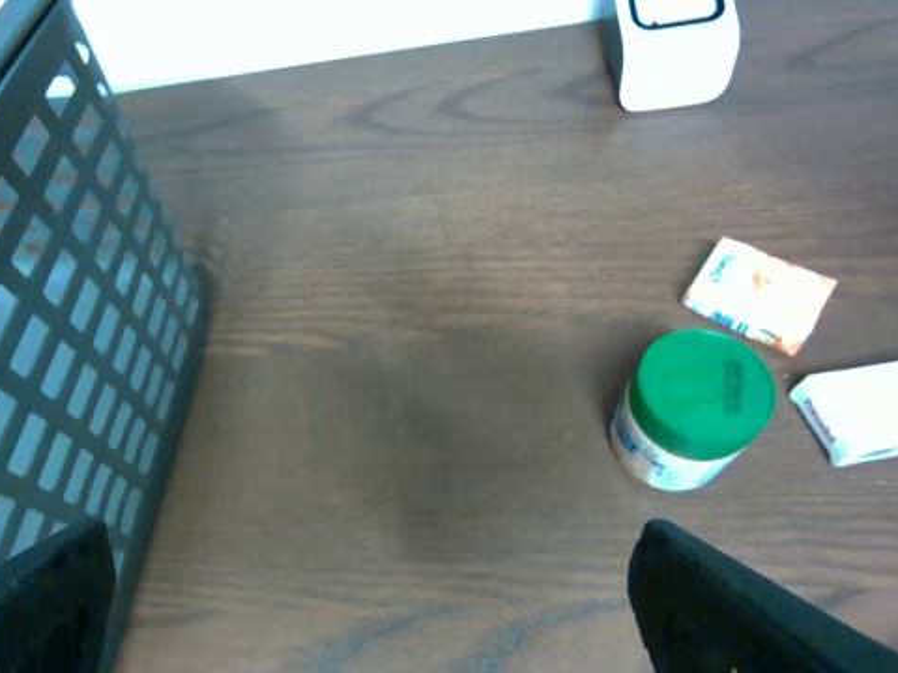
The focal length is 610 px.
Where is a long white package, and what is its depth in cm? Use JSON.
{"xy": [880, 410], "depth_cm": 34.5}
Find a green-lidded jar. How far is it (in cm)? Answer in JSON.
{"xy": [693, 414], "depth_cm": 30.4}
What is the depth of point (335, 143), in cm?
56.3
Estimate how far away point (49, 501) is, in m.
0.279
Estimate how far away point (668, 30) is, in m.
0.471
